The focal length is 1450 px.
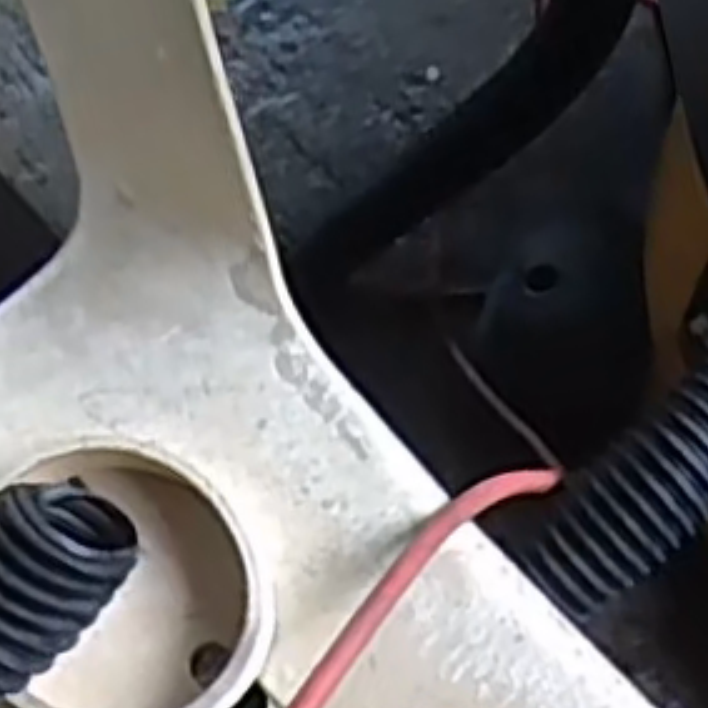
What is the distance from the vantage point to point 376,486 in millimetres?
437

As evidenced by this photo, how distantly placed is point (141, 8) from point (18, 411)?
0.14m

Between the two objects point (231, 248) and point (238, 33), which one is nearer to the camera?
point (231, 248)

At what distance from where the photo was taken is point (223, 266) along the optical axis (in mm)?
453

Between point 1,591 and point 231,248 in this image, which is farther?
point 231,248

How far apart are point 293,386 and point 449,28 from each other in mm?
556

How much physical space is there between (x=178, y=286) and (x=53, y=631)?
0.405 ft

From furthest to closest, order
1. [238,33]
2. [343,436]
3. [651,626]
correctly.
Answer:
[238,33], [651,626], [343,436]

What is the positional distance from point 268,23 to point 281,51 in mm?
24

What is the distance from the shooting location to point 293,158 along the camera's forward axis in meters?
0.91

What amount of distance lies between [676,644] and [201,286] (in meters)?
0.40

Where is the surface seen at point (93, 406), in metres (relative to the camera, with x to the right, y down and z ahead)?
(-0.081, 0.017, 0.459)

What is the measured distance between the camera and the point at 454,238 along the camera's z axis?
2.889 ft

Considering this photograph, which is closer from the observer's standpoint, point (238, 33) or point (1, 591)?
point (1, 591)

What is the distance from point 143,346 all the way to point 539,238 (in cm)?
35.0

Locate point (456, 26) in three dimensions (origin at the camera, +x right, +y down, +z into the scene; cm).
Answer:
(6.7, -20.9, 95.5)

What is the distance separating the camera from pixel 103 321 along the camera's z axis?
464mm

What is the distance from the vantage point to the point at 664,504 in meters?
0.47

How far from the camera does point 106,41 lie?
1.333ft

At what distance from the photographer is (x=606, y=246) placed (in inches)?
30.21

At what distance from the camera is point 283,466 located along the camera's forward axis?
44.5 cm

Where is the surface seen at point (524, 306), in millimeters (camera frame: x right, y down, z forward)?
(89, -24, 756)

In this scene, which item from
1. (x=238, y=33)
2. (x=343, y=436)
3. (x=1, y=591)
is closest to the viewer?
(x=1, y=591)
